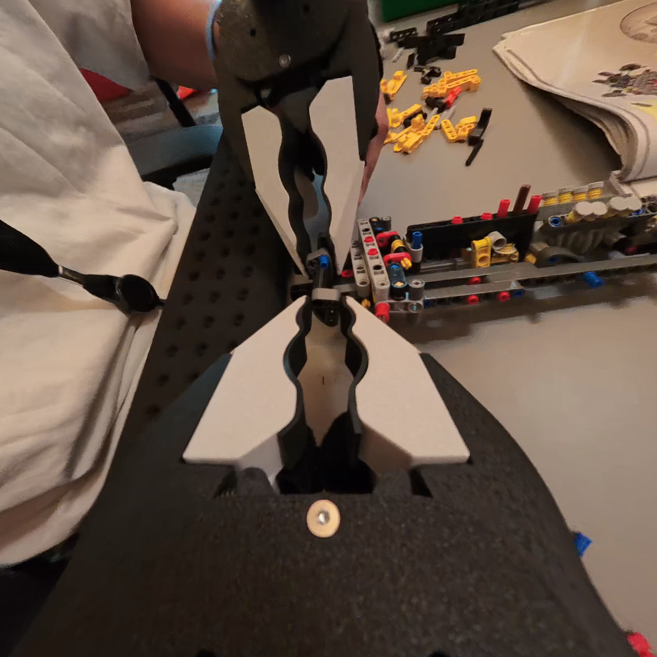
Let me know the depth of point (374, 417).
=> 7.3 centimetres.
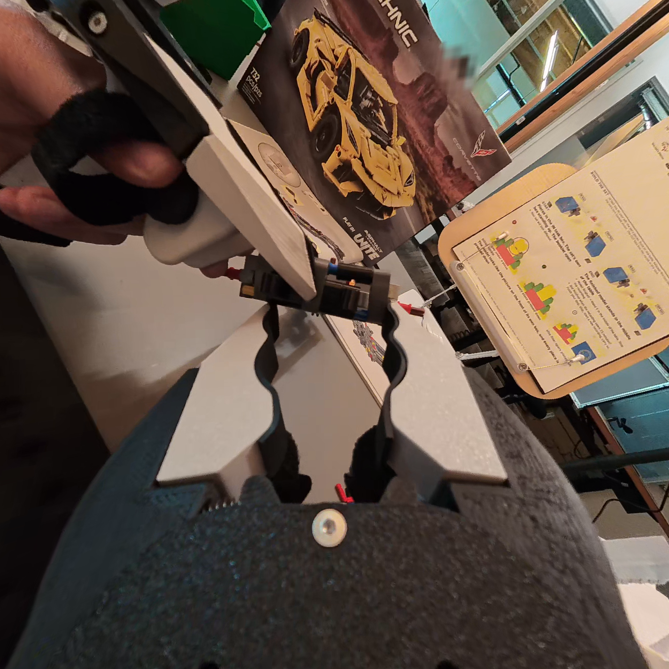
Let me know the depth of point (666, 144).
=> 42.2 centimetres.
